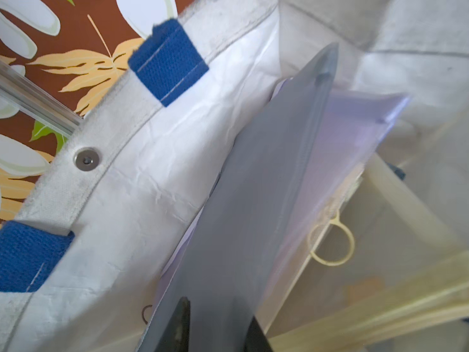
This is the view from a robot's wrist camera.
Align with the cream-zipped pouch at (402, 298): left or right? Pretty sure it's right.
